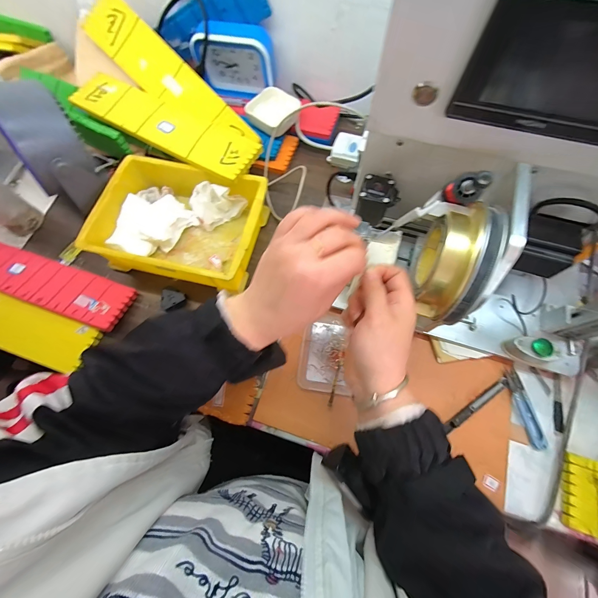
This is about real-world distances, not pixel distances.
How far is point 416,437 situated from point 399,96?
29.9 cm

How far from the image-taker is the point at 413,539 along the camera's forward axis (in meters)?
0.22

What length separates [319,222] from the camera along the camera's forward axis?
0.799 feet

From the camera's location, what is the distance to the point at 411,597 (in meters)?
0.20

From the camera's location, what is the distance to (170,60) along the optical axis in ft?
1.55

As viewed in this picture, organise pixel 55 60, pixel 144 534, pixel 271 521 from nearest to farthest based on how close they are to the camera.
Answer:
pixel 144 534 < pixel 271 521 < pixel 55 60

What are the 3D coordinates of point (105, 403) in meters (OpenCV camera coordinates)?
(-0.163, 0.088, 0.235)

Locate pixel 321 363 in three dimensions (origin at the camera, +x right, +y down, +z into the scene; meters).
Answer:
(0.032, 0.092, 0.398)

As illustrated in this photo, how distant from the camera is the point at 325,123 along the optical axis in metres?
0.53

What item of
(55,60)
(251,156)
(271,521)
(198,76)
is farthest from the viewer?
(55,60)

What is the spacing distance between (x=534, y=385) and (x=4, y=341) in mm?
840

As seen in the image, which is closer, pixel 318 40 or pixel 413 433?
pixel 413 433

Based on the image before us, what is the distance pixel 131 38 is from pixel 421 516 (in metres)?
0.77

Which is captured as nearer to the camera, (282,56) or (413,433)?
(413,433)

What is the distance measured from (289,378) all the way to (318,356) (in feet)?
0.17

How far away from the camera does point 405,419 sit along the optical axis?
0.778 feet

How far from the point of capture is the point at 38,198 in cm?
57.5

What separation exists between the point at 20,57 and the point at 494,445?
1081 mm

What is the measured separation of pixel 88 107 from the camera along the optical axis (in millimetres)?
483

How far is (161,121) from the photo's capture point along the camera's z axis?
47.1 cm

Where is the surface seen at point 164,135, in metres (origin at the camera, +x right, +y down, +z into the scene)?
(-0.223, -0.270, 0.463)

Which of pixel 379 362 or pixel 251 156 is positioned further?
pixel 251 156

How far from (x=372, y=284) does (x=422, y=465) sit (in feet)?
0.52
